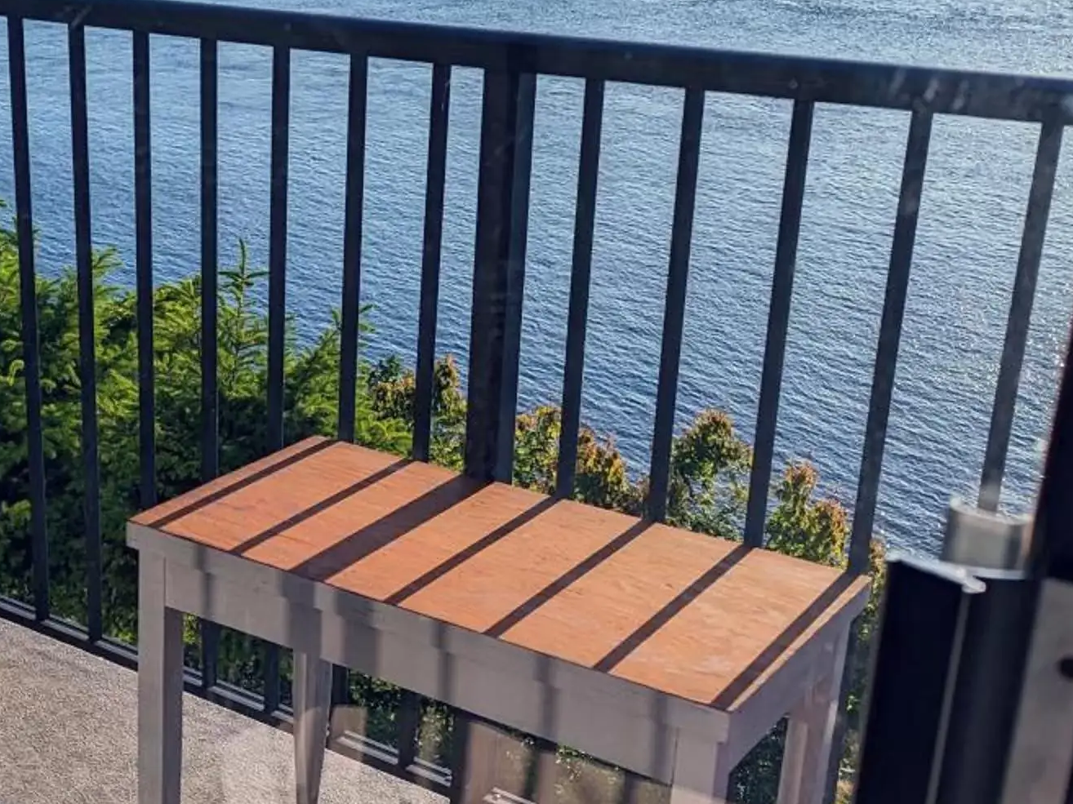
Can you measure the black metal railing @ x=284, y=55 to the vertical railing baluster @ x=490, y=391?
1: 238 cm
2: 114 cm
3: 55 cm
3

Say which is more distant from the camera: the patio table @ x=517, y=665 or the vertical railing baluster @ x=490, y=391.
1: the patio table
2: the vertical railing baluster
2

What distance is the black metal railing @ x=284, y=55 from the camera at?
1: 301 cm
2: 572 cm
1

